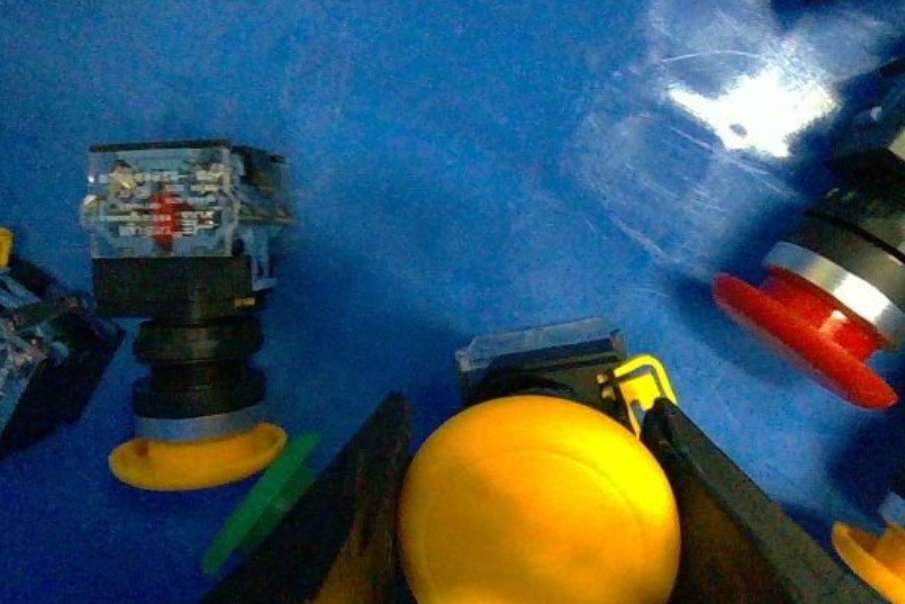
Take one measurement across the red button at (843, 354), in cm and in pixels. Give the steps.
Real size ≈ 3.1 cm
Edges: (754, 288), (895, 392)
Apparent size = √((895 − 754)² + (392 − 288)²) = 175 px
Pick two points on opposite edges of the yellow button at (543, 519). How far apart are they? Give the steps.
Real size ≈ 3.6 cm
Edges: (399, 519), (679, 519)
Apparent size = 679 − 399 = 280 px
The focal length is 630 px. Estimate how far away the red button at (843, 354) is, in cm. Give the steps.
Depth = focal length × real size ÷ apparent size = 630 × 3.1 ÷ 175 = 11.2 cm
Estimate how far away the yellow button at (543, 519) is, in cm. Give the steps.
Depth = focal length × real size ÷ apparent size = 630 × 3.6 ÷ 280 = 8.1 cm
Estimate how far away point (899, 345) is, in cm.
11.5
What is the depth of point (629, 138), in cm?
14.4
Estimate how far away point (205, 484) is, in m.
0.136
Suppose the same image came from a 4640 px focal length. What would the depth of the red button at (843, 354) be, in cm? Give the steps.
Depth = focal length × real size ÷ apparent size = 4640 × 3.1 ÷ 175 = 82.2 cm
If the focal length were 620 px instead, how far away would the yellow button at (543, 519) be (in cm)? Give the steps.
Depth = focal length × real size ÷ apparent size = 620 × 3.6 ÷ 280 = 8.0 cm
